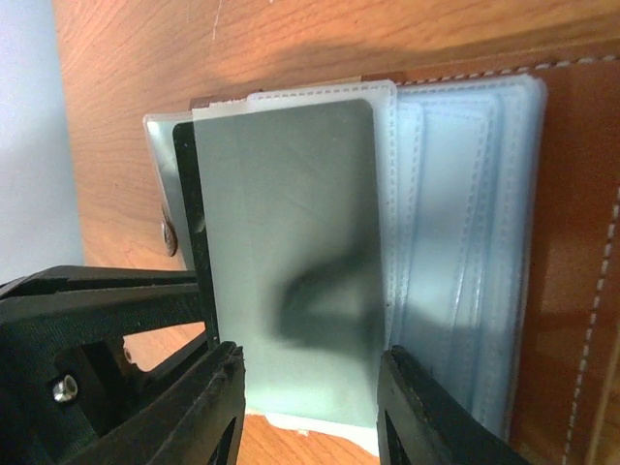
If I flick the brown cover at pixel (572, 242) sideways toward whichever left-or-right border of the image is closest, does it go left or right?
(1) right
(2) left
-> (1)
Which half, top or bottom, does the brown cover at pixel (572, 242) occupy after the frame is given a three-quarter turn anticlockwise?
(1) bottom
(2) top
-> (1)
